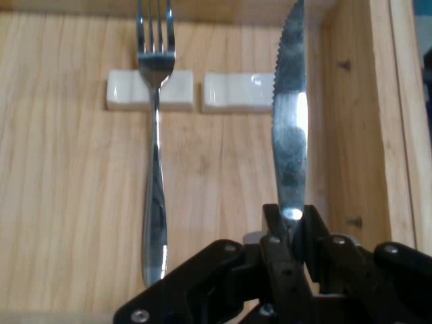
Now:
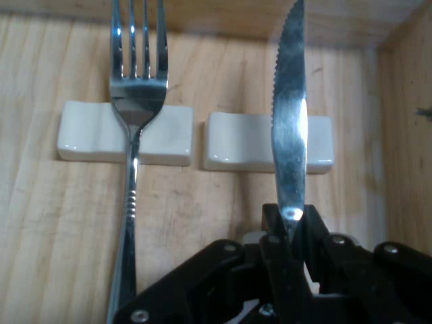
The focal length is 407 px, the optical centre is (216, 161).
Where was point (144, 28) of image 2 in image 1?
[158, 19]
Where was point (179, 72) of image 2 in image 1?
[182, 49]
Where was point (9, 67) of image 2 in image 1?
[67, 50]
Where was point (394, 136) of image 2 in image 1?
[330, 84]
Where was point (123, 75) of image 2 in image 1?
[145, 50]
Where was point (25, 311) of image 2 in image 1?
[94, 203]
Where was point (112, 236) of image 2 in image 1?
[145, 157]
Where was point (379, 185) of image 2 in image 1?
[320, 118]
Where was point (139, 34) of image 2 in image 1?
[154, 22]
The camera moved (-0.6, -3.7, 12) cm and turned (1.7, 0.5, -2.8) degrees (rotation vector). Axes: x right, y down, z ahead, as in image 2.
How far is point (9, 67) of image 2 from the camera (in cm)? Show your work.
In image 1: (67, 50)
Lens distortion: small
Corrected for the turn = (67, 50) rotated by (-1.7, -0.5, 2.8) degrees = (69, 55)
Parallax in x = 69 - 9 = 60 px
Pixels from centre = 69 - 216 = -147 px
Depth = (focal length * move right - pixels from centre * move ahead) / parallax = (407 * (-0.6) - (-147) * 12) / 60 = (-244.2 - (-1764)) / 60 = 1519.8 / 60 = 25.3 cm
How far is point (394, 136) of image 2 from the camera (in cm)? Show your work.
In image 1: (330, 84)
Lens distortion: small
Corrected for the turn = (330, 84) rotated by (-1.7, -0.5, 2.8) degrees = (329, 102)
Parallax in x = 329 - 394 = -65 px
Pixels from centre = 329 - 216 = 113 px
Depth = (focal length * move right - pixels from centre * move ahead) / parallax = (407 * (-0.6) - 113 * 12) / (-65) = (-244.2 - 1356) / (-65) = -1600.2 / (-65) = 24.6 cm
